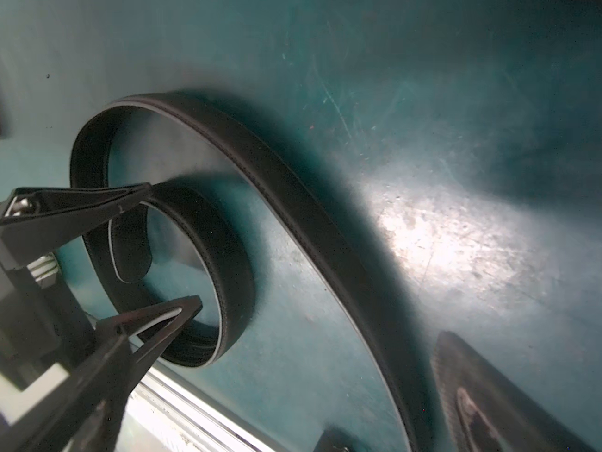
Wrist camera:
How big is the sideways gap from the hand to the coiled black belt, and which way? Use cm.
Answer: left by 14
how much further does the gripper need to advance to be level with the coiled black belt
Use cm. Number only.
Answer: 17
